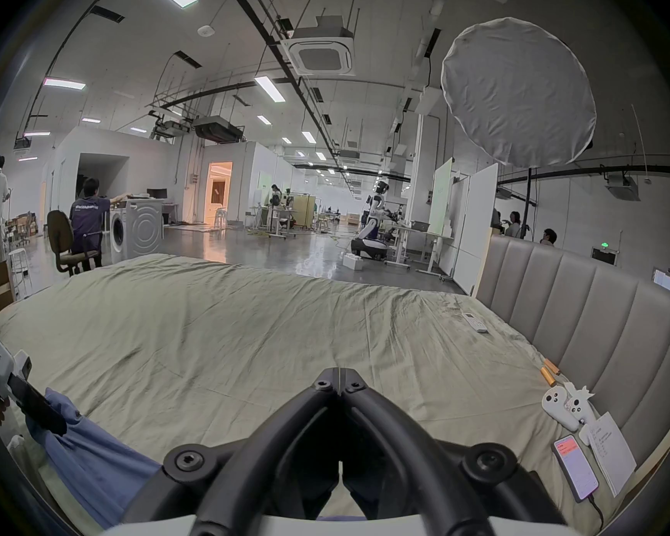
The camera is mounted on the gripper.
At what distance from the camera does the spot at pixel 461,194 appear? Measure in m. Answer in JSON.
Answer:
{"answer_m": 3.25}
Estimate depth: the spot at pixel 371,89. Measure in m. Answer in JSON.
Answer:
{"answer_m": 5.08}
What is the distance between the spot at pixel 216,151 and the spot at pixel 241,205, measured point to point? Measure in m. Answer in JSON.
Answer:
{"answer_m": 2.34}
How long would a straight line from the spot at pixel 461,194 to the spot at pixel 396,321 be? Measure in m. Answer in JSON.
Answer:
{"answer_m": 3.57}
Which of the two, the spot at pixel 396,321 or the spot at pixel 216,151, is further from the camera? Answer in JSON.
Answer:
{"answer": "spot at pixel 216,151"}
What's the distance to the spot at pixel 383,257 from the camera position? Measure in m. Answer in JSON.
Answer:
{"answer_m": 4.19}
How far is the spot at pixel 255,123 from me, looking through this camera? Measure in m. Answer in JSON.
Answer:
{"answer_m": 6.39}
